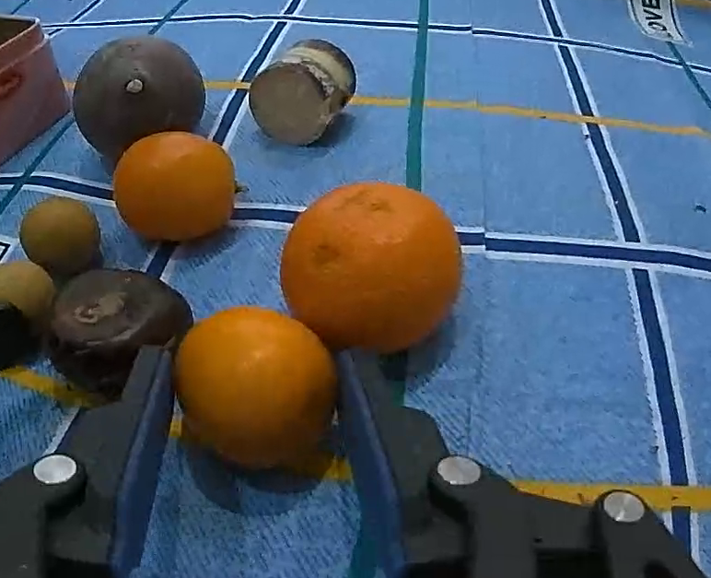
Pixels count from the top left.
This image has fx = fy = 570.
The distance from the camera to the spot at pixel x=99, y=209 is 188 mm.
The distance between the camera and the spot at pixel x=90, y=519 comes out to 70 mm.
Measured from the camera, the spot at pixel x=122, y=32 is 292 mm away.
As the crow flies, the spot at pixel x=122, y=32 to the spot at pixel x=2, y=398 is 248 mm.
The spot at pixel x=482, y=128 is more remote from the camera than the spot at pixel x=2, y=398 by 81 mm.
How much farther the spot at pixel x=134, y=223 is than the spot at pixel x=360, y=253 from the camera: 39 mm.
